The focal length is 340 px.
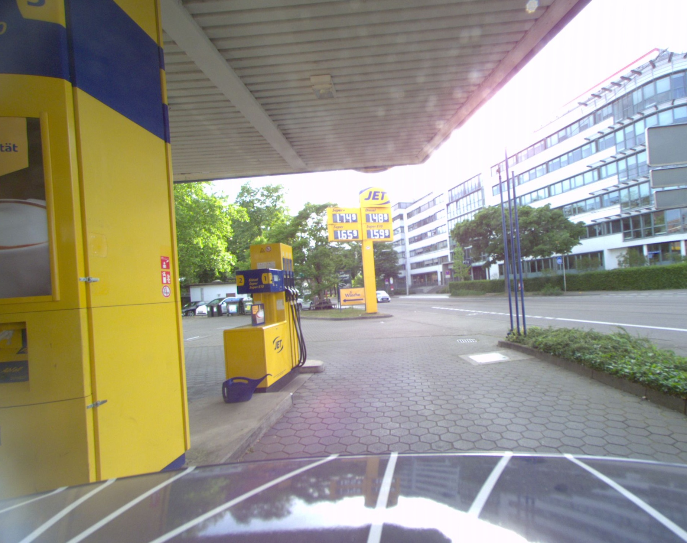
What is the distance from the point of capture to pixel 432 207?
230 ft

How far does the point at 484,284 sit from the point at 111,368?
4446 centimetres

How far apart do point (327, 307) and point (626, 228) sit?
32395 mm

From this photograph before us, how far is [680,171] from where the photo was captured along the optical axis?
5404 millimetres

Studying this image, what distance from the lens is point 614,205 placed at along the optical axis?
32135 millimetres

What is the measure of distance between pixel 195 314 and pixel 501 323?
27.1m

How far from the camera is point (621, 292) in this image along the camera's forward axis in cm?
2314

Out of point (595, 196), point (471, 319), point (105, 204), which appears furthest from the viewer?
point (595, 196)

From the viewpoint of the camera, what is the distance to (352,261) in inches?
2997

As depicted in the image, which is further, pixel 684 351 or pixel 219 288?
pixel 219 288

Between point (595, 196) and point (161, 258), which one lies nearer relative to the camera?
point (161, 258)

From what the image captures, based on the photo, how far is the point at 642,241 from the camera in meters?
29.4

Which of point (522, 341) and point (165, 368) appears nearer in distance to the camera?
point (165, 368)

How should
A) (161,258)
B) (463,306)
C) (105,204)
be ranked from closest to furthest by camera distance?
(105,204), (161,258), (463,306)

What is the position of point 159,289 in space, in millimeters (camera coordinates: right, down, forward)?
(-1392, 149, 2899)

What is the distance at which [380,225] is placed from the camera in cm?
2111

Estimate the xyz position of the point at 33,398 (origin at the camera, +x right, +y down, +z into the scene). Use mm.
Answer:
(-1593, 672, 2034)

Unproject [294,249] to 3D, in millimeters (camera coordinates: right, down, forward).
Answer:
(-3222, -1567, 25244)

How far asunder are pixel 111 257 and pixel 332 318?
1758cm

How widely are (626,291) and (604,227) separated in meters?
13.2

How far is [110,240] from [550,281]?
3682cm

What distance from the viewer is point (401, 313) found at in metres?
22.8

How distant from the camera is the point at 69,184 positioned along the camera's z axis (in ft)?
7.40
